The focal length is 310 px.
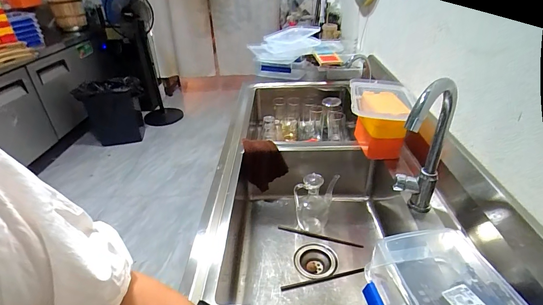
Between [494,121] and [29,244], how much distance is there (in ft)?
2.286

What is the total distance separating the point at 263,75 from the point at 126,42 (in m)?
1.636

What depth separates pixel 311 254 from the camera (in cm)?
82.8

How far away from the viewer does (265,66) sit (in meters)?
1.399

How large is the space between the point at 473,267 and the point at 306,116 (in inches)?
40.80

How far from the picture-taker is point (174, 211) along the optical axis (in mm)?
1732

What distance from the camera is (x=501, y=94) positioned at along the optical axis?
1.810 feet

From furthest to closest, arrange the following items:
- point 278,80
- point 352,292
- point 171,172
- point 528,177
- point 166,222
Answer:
1. point 171,172
2. point 166,222
3. point 278,80
4. point 352,292
5. point 528,177

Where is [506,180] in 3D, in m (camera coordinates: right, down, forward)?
(0.416, 0.049, 0.547)

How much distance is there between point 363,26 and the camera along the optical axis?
4.667ft

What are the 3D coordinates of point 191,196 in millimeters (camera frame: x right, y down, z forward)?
(-454, 251, 1759)

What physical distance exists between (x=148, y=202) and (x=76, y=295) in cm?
172.6

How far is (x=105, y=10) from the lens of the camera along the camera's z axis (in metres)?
2.383

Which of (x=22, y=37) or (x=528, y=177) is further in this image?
(x=22, y=37)

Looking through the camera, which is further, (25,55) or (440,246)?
(25,55)

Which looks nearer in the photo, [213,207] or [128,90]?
[213,207]

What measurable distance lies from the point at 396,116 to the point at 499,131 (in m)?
0.222

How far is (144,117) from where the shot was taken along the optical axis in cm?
263.4

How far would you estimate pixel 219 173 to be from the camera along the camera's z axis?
32.20 inches

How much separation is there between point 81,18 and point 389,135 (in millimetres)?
2513

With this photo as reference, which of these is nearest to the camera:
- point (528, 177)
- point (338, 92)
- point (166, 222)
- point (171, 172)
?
point (528, 177)

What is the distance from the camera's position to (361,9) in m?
1.363

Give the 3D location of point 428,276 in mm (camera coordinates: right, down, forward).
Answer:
(285, 225, 559)
